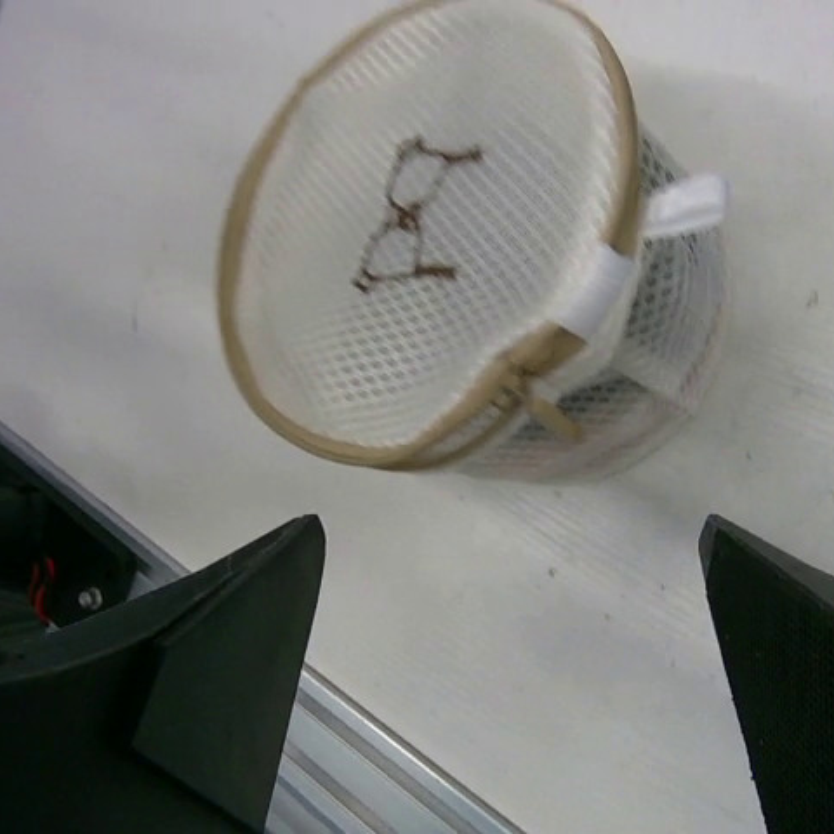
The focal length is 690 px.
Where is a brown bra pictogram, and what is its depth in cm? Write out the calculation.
Location: (403, 216)
Edge pixels: (404, 278), (433, 147)
Size in the image = √((433 − 404)² + (278 − 147)²) = 134 px
Physical size ≈ 4.3 cm
Depth = focal length × physical size / size in the image = 690 × 4.3 / 134 = 22.1 cm
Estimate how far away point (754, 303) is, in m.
0.284
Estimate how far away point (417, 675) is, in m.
0.342
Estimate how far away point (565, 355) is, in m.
0.176
